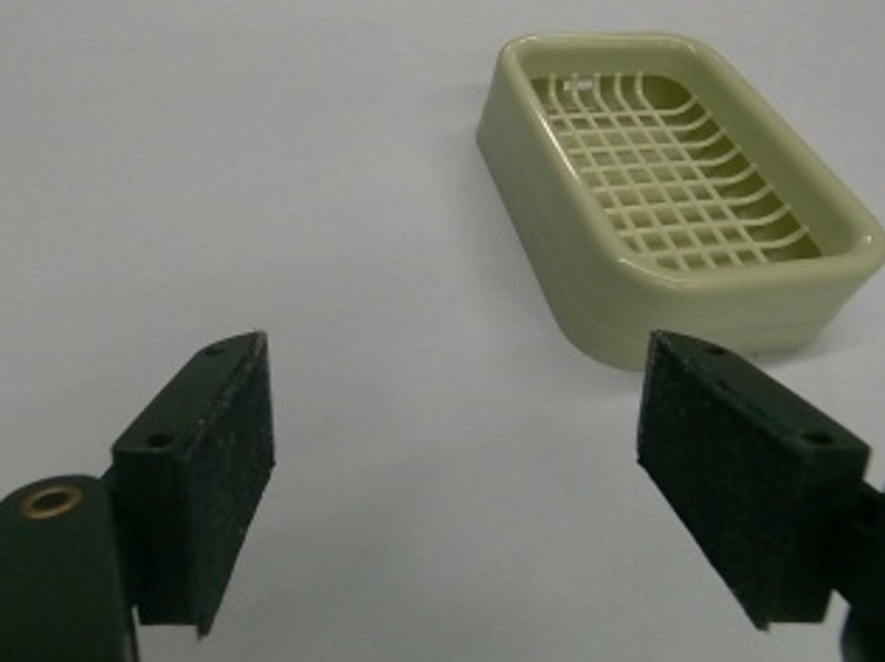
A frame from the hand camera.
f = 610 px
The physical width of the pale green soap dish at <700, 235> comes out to 13 centimetres.
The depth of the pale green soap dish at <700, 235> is 19 centimetres.
